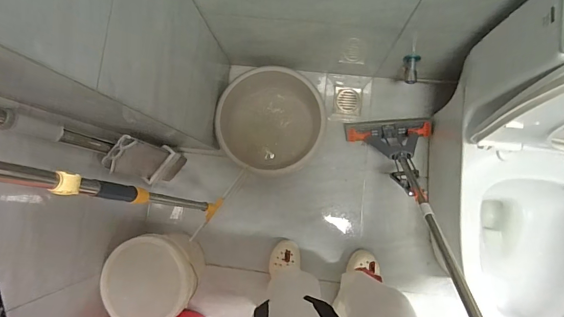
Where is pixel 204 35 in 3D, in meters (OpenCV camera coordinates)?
(-0.222, -0.353, 0.998)

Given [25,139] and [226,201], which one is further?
[226,201]

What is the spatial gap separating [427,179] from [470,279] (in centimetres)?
45.4

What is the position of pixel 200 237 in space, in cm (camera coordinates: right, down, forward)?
(-27.9, 27.0, 120.7)

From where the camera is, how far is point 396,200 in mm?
1276

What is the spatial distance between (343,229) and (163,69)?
833 mm

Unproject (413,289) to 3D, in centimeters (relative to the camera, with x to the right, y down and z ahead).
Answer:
(43.2, 42.9, 118.5)

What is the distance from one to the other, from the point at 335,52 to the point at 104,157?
0.866 meters

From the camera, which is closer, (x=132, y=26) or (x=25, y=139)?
(x=132, y=26)

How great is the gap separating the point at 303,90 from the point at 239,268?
2.226 feet

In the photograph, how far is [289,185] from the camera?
127.6 cm

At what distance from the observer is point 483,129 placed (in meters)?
0.799

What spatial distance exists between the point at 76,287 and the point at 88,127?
1.448 ft

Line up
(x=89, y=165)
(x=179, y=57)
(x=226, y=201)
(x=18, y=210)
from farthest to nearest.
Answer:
1. (x=226, y=201)
2. (x=89, y=165)
3. (x=179, y=57)
4. (x=18, y=210)

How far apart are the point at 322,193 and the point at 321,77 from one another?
0.443m

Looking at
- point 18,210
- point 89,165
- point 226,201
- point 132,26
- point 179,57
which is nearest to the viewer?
point 132,26

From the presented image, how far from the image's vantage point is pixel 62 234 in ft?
2.737

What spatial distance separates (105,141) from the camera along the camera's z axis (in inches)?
34.90

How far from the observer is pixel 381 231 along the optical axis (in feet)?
4.124

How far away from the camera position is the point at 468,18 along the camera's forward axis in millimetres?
834

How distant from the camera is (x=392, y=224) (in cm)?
126.1

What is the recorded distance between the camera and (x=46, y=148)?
779mm
